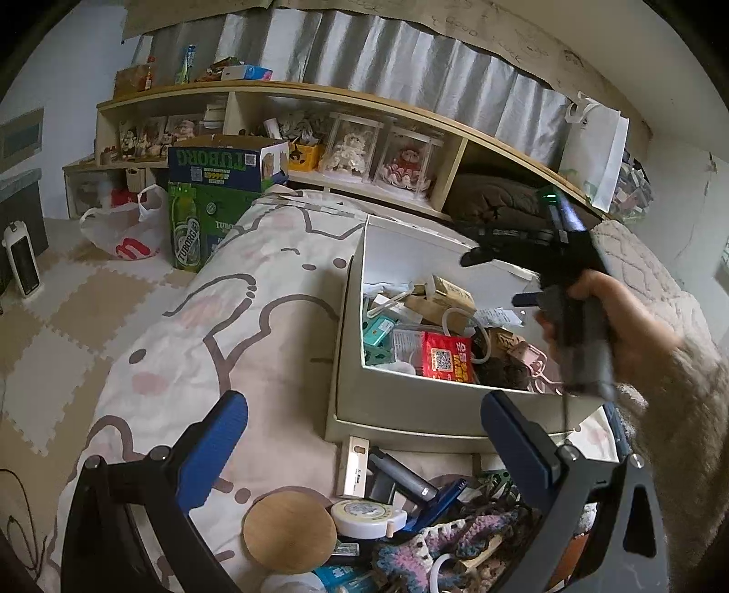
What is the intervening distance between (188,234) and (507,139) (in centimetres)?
116.2

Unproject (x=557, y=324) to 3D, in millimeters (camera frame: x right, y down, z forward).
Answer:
(165, 10, 196)

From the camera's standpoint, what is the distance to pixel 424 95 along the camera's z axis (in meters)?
0.789

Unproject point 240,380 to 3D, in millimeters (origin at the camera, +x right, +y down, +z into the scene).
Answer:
(-118, 66, 248)

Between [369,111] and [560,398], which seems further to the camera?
[369,111]

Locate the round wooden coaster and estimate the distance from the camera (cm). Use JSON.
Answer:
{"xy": [290, 532], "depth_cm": 14.4}

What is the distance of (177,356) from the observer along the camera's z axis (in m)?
0.239

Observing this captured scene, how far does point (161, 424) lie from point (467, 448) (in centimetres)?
29.1

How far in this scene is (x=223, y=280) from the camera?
0.348 meters

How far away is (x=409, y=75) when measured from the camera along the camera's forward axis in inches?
28.91

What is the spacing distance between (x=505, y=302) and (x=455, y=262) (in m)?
0.130

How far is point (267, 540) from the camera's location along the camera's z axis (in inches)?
5.39

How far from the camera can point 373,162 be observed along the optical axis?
793 millimetres

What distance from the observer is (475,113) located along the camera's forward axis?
0.789 meters

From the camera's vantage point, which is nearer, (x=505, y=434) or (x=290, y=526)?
(x=505, y=434)

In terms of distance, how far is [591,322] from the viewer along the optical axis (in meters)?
0.165

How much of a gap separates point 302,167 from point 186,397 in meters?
0.766
